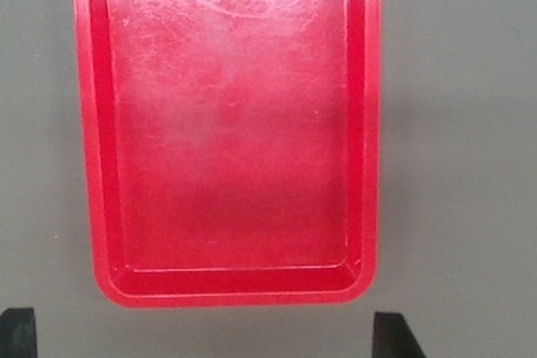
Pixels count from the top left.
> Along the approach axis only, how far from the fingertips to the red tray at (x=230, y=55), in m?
0.376
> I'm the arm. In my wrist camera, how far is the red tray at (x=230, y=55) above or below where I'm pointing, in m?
up by 0.073
